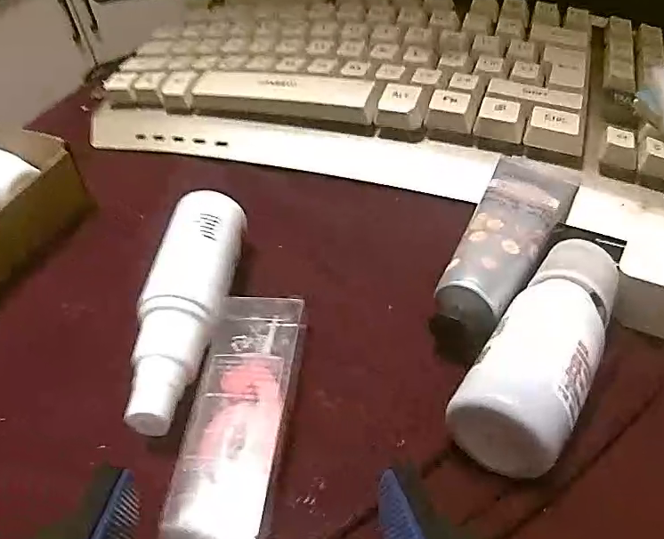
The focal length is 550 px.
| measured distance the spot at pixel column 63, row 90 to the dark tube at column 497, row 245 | 1.183m |
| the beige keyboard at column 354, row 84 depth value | 0.265m |
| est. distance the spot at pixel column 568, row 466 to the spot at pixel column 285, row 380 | 0.092m |
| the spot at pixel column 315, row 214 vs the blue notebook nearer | not in frame |
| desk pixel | column 52, row 405 |
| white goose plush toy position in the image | no white goose plush toy in this image |
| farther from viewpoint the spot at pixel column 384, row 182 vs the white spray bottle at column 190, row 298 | the spot at pixel column 384, row 182 |
